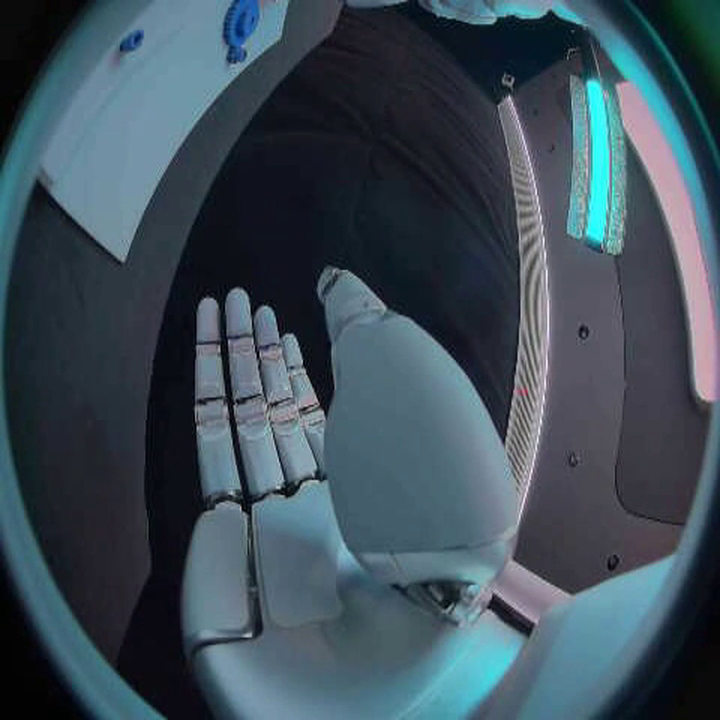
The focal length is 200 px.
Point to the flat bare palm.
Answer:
[287, 480]

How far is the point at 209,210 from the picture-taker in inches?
9.76
